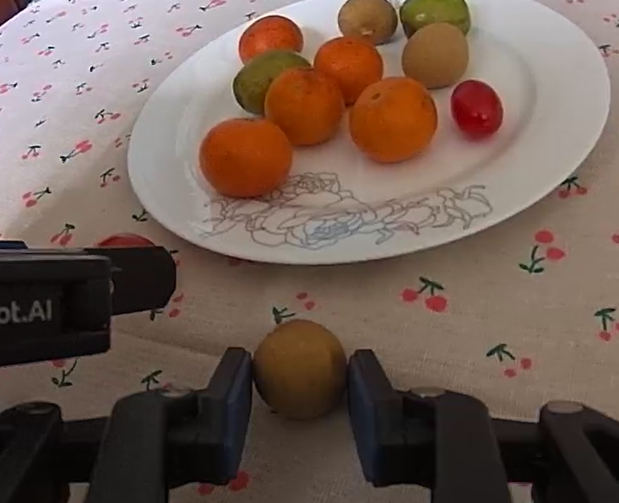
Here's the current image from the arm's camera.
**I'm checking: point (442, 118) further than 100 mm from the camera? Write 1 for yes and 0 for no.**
1

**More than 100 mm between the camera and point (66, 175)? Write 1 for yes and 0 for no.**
1

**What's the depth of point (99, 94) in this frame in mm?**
338 mm.

